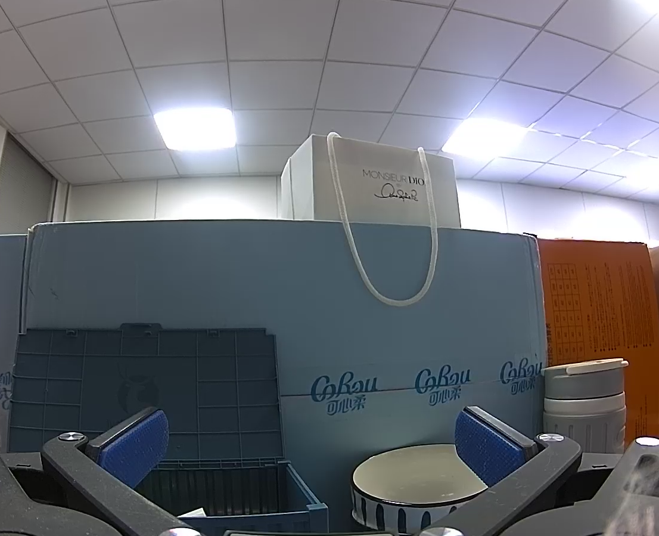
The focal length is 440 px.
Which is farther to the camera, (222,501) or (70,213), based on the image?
(70,213)

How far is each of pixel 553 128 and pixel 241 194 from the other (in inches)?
114.46

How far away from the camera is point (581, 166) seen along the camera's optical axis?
12.938ft

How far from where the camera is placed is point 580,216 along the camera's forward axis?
14.576ft

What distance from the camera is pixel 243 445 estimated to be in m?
0.278

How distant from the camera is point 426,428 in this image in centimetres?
33.8

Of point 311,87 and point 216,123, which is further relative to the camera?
point 216,123

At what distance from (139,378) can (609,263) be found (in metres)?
0.500

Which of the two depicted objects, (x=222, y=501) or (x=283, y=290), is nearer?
(x=222, y=501)

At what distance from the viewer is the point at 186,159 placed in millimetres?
3763

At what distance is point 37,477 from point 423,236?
346 mm

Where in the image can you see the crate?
(308, 508)

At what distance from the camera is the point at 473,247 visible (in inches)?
15.28

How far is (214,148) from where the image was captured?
3607 mm

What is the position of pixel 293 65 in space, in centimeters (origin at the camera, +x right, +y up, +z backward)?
(-21.3, 127.1, -258.8)

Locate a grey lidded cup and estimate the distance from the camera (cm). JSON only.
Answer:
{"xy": [585, 403], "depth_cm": 31.3}

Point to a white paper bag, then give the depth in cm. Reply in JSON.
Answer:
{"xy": [373, 189], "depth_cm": 39.8}

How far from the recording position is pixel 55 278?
297 millimetres

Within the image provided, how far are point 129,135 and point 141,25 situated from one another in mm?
1347

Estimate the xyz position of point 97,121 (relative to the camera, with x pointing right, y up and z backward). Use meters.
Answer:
(-1.737, 1.149, -2.926)
